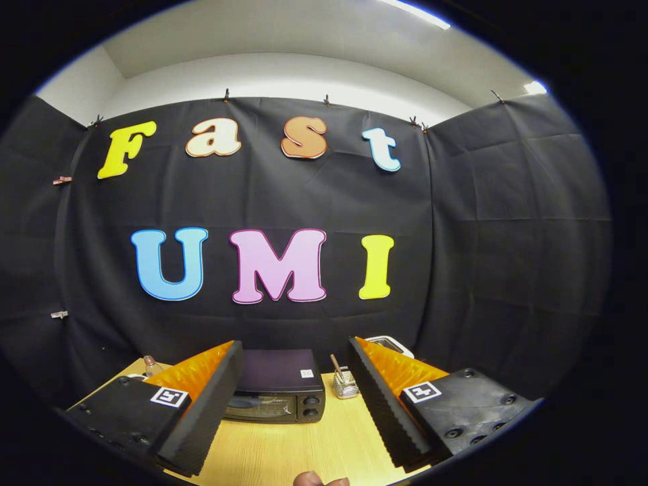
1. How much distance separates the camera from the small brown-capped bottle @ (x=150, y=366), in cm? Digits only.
34.1
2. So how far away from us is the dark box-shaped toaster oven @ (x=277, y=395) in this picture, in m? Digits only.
0.385
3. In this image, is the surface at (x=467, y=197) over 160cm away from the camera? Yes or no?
no
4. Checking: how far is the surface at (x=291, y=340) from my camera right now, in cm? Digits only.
79.8
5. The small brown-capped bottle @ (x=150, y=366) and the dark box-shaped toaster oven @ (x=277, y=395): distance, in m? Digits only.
0.360
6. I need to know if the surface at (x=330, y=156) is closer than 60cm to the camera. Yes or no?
no
